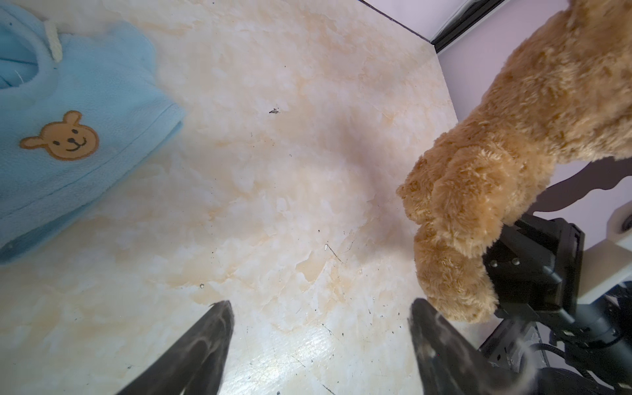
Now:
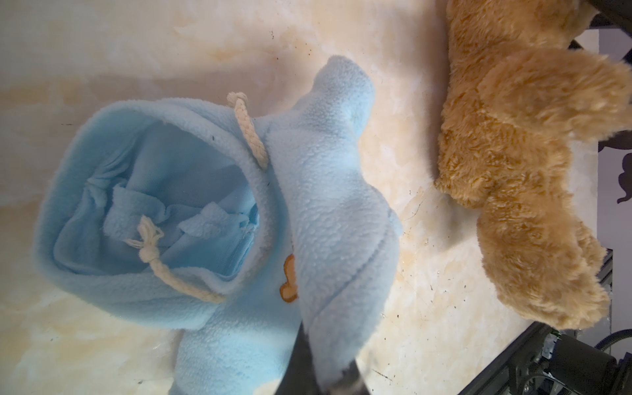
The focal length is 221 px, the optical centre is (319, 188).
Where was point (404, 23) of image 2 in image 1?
[331, 131]
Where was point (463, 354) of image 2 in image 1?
[408, 382]
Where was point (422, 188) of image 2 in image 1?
[354, 229]
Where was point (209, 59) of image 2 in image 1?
[214, 145]
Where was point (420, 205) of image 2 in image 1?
[353, 243]
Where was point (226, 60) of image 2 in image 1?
[224, 146]
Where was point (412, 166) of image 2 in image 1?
[344, 215]
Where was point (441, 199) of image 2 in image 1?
[368, 240]
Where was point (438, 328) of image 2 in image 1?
[380, 351]
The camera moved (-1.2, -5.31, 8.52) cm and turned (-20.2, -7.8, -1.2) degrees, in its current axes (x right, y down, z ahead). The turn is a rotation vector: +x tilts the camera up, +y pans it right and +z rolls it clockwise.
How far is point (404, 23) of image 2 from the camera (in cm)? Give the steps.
Same point in image 1: (331, 131)
Lens distortion: small, but non-square pixels can throw off triangulation
Depth ≈ 20.1 cm
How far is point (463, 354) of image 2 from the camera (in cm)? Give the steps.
Same point in image 1: (408, 382)
Lens distortion: small, but non-square pixels can throw off triangulation
Depth ≈ 27.0 cm
